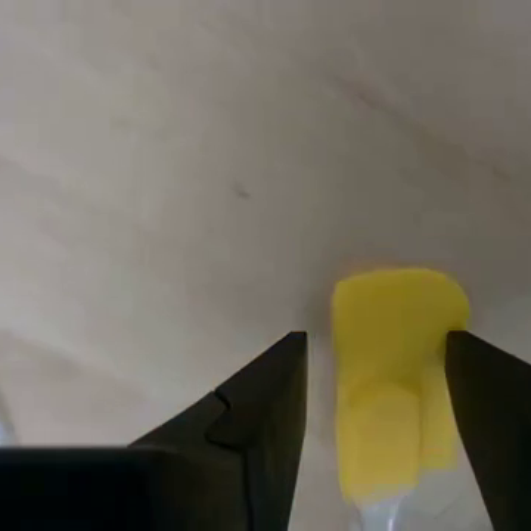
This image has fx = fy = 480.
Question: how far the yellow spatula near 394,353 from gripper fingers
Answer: Approx. 0.005 m.

